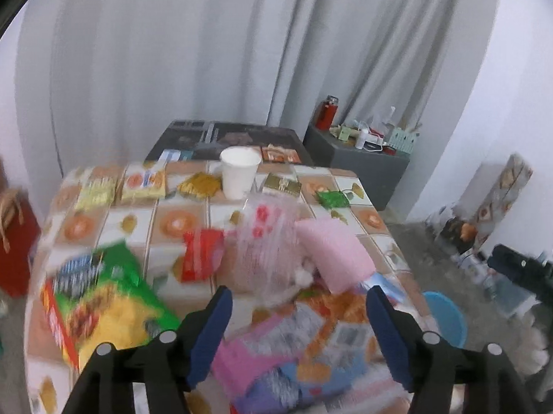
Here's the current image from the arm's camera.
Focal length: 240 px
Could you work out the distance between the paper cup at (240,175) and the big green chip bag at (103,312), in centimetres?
About 30.2cm
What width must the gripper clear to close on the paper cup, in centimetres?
About 6.2cm
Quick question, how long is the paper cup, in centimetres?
About 10.1cm
